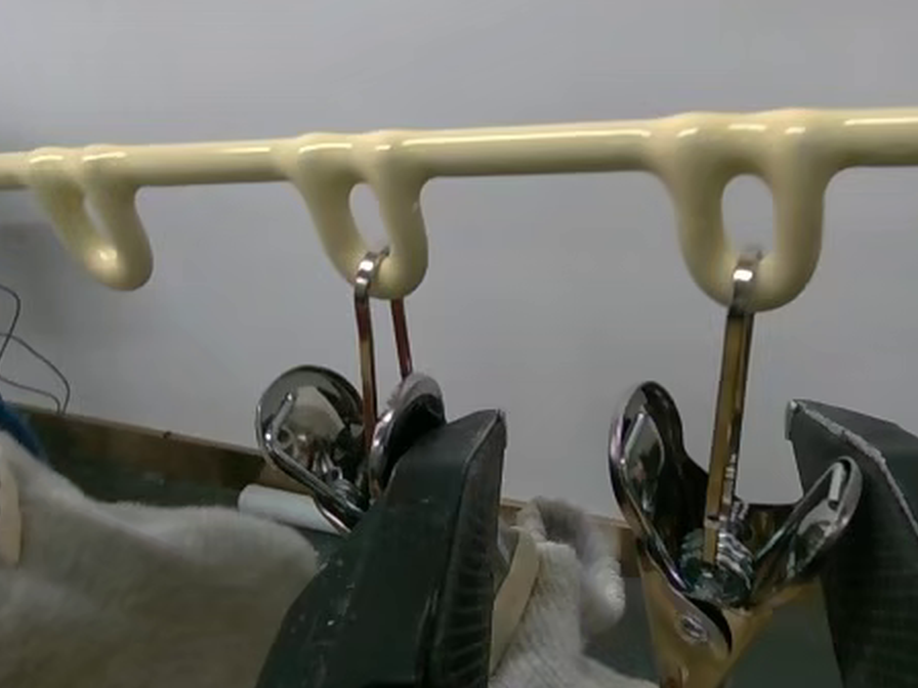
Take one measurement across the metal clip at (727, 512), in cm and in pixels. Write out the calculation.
True size ≈ 2.9 cm
Edges: (614, 423), (815, 581)
Size in the image = √((815 − 614)² + (581 − 423)²) = 256 px
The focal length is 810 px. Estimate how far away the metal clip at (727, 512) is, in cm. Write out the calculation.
Distance from the camera = focal length × true size ÷ size in the image = 810 × 2.9 ÷ 256 = 9.2 cm
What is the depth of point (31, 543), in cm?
13.0
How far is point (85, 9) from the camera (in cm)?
78.0
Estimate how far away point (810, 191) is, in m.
0.10
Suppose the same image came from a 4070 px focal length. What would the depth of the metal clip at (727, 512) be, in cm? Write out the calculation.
Distance from the camera = focal length × true size ÷ size in the image = 4070 × 2.9 ÷ 256 = 46.1 cm
